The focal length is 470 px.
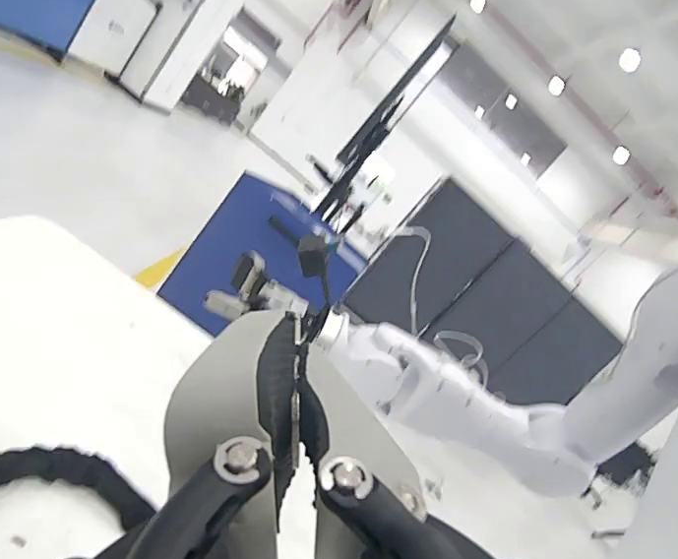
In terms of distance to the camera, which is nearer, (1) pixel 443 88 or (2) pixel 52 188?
(2) pixel 52 188

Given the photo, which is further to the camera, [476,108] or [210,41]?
[476,108]

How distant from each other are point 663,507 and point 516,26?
24.098ft

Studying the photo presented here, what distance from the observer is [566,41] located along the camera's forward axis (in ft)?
19.87

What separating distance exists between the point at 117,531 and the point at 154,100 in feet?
19.52

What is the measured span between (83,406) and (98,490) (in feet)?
0.38

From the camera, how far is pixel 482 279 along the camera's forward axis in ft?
13.36

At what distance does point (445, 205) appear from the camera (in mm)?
4060

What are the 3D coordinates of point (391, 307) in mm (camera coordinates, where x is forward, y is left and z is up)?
(4226, -457, -252)

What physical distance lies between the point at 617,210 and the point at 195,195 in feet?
18.36

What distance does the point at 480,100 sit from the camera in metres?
6.79

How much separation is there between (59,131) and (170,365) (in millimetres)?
3245

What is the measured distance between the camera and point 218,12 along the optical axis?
525.5cm

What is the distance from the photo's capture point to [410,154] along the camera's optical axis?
674.5 centimetres

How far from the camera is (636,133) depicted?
631.0 centimetres

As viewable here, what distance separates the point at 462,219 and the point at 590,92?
3.69 metres

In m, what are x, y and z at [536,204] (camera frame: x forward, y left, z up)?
(6.814, -2.679, 1.002)

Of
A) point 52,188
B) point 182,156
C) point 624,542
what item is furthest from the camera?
point 182,156

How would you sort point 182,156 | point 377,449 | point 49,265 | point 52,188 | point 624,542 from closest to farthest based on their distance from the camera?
point 377,449
point 624,542
point 49,265
point 52,188
point 182,156

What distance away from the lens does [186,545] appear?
2.65 inches

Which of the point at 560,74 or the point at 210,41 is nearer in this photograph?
the point at 210,41

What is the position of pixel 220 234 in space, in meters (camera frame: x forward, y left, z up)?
(1.268, 0.315, 0.119)

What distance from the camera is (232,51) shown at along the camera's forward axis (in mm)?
6836
